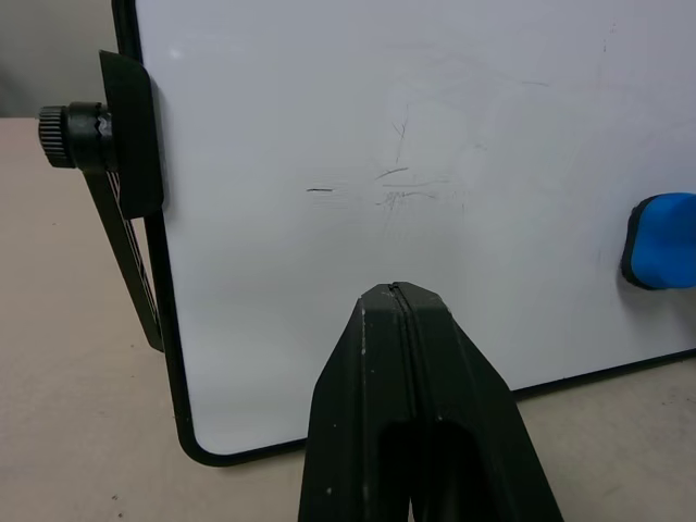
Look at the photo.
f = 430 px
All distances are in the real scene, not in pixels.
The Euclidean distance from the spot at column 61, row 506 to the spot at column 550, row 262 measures 174 millimetres.
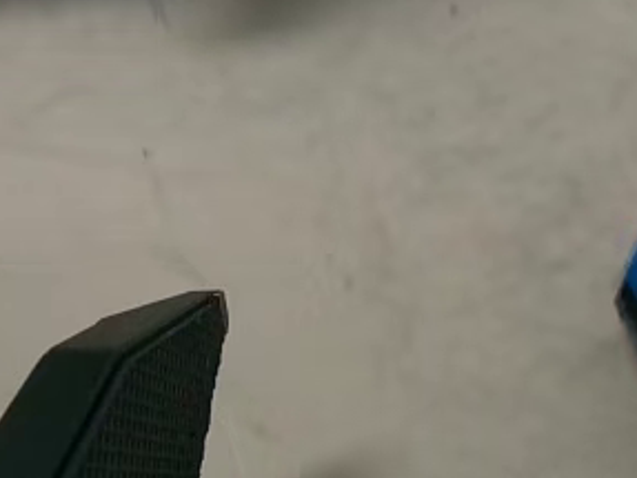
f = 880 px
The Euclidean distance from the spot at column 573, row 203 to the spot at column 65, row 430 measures 117 millimetres.
